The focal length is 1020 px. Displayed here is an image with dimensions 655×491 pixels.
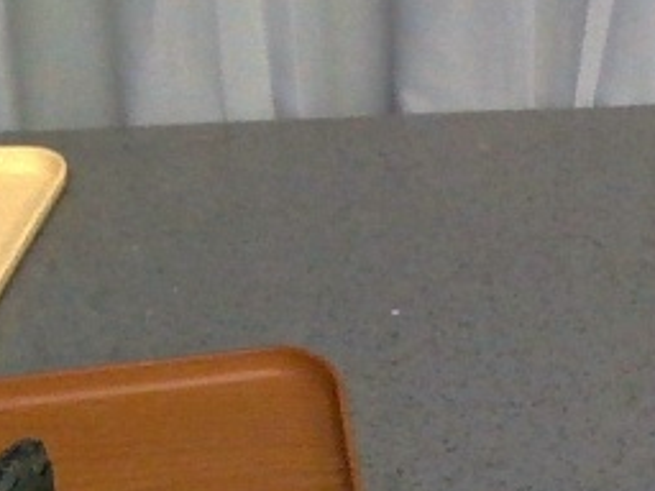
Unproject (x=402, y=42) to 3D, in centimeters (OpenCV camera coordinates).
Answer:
(5.1, -13.4, 67.3)

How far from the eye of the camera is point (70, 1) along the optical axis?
67.2 cm

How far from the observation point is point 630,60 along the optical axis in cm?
66.3

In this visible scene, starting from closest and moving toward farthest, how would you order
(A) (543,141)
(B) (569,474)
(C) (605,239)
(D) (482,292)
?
(B) (569,474)
(D) (482,292)
(C) (605,239)
(A) (543,141)

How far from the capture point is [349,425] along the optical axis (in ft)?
1.419

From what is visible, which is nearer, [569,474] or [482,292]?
[569,474]

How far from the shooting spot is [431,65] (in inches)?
26.49

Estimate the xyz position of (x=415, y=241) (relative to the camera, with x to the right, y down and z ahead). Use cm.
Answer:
(5.0, -0.2, 56.9)

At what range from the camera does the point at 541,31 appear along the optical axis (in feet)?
2.135

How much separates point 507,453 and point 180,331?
6.96 inches

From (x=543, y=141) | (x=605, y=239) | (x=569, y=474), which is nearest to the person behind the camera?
(x=569, y=474)

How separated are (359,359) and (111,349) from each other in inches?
4.79

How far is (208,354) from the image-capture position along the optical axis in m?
0.475

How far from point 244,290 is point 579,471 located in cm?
20.4

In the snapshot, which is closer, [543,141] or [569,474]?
[569,474]

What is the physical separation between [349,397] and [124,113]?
332 mm

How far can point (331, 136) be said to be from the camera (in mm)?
681

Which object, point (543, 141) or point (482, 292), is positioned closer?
point (482, 292)

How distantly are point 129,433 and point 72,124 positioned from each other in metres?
0.332

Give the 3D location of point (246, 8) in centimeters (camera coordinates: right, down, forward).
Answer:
(-5.0, -15.1, 65.4)

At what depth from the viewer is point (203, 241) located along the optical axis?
1.905ft

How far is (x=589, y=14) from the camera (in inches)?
25.20

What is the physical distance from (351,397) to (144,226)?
19.5cm
